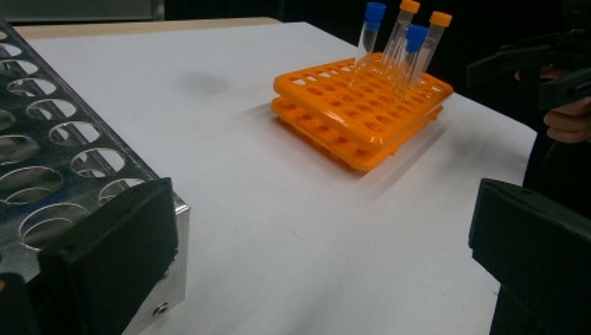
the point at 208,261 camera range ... 0.182 metres
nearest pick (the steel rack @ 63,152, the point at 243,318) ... the steel rack @ 63,152
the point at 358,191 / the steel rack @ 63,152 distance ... 0.212 metres
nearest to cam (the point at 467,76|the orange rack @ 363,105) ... the orange rack @ 363,105
